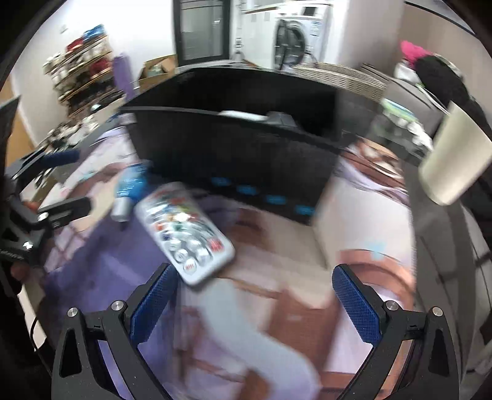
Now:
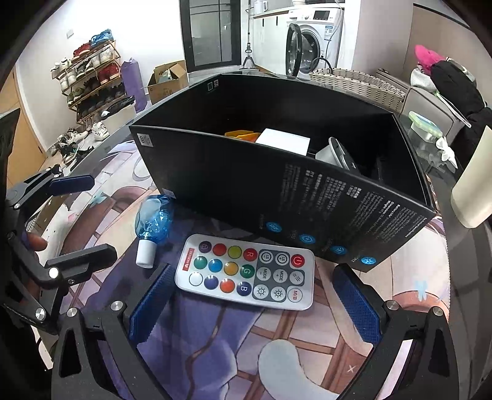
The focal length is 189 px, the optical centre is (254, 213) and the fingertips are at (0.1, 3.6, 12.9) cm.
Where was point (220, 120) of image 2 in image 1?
[195, 105]
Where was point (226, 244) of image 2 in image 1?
[190, 201]
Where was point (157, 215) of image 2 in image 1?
[136, 178]
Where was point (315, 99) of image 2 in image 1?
[276, 82]
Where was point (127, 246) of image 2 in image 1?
[108, 206]
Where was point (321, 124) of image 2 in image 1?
[277, 104]
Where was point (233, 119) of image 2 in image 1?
[205, 103]
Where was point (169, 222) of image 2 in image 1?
[146, 184]
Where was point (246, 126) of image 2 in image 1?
[217, 109]
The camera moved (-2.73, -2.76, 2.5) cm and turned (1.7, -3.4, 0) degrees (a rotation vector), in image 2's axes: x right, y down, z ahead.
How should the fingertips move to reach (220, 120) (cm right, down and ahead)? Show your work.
Same point in image 1: (195, 105)
Lens distortion: too large to triangulate
Depth by eye: about 18.0 cm
Right of the camera: about -3.7 cm
Down from the camera: about -9.8 cm
Offset = (right, down, depth) - fingertips = (-3.7, -9.8, 18.0) - (0.1, 3.6, 12.9) = (-3.8, -13.4, 5.1) cm
Between the fingers? no
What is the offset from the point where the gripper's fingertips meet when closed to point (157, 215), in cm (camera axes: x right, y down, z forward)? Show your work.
Same point in image 1: (136, 178)
Lens distortion: too large to triangulate
Depth by eye: about 12.2 cm
Right of the camera: about -6.9 cm
Down from the camera: about 0.1 cm
Offset = (right, down, depth) - fingertips = (-6.9, 0.1, 12.2) - (0.1, 3.6, 12.9) = (-7.0, -3.5, -0.7) cm
Between the fingers? no
